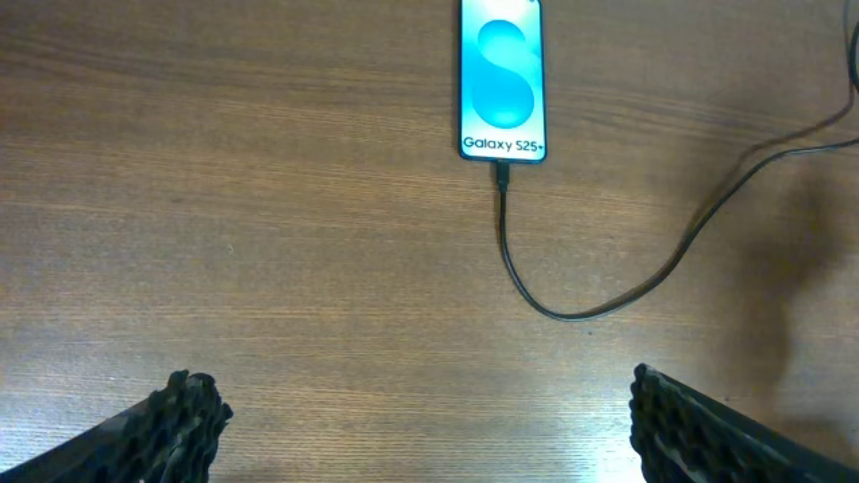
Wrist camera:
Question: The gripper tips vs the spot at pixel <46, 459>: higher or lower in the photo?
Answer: Higher

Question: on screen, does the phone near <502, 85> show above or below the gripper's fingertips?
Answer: Above

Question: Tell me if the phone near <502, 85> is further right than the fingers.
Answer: Yes

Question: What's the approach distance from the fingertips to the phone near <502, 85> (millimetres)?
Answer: ~324 mm

